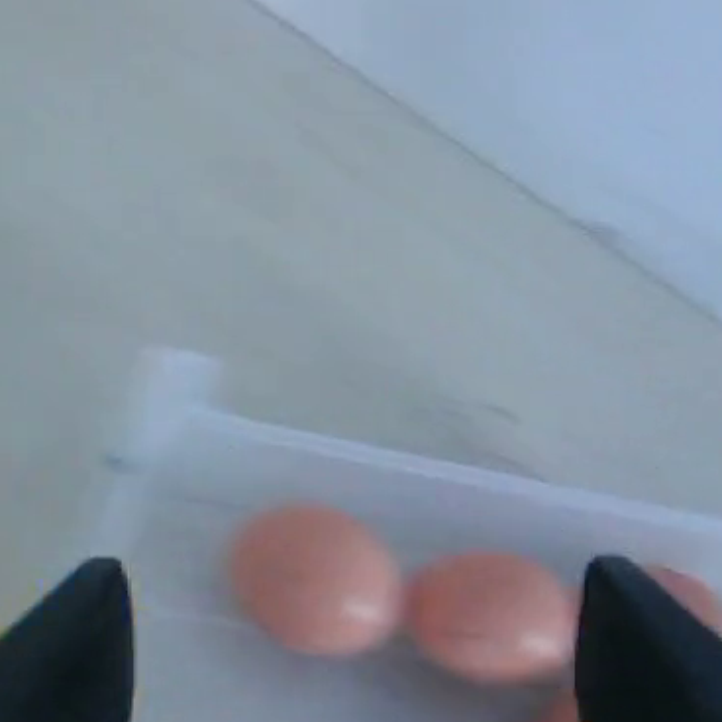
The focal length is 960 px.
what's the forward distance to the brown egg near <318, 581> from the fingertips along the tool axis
164 millimetres
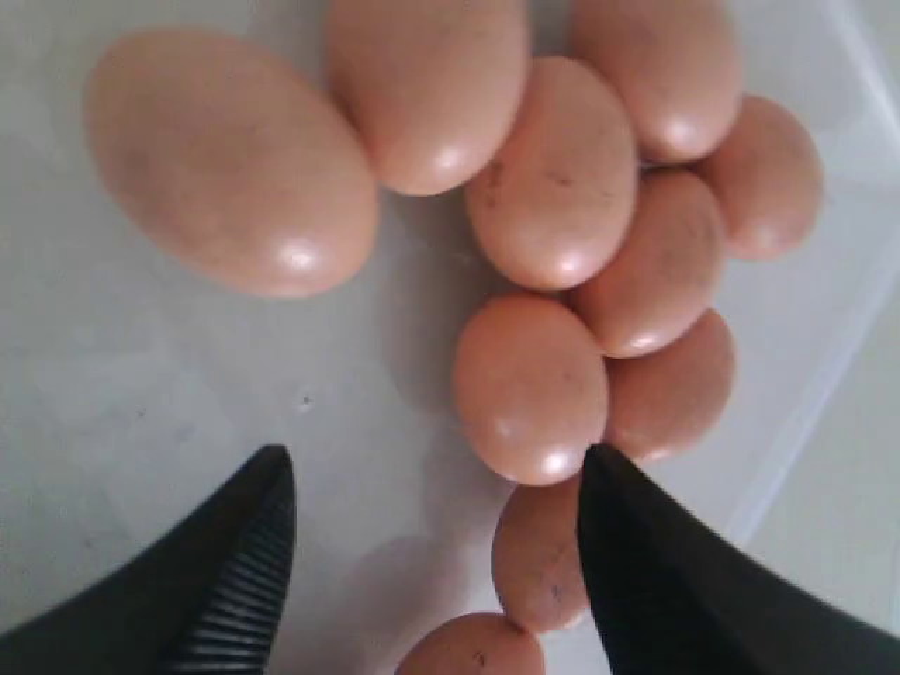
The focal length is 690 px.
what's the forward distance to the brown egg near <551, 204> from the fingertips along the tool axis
58 millimetres
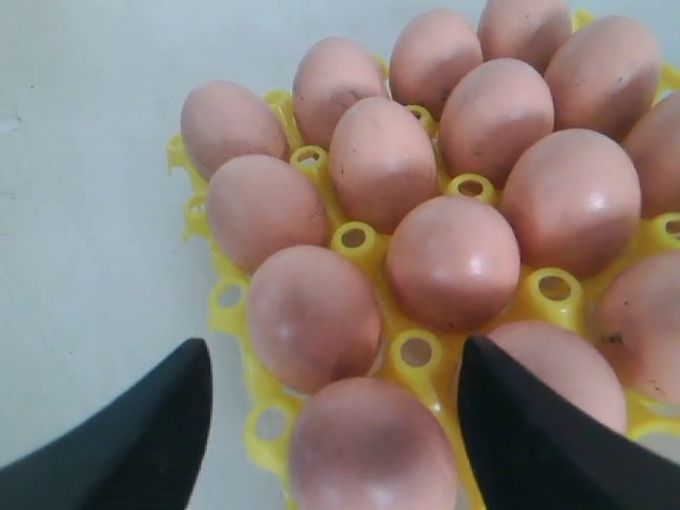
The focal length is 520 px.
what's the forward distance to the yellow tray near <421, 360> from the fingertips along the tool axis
37 millimetres
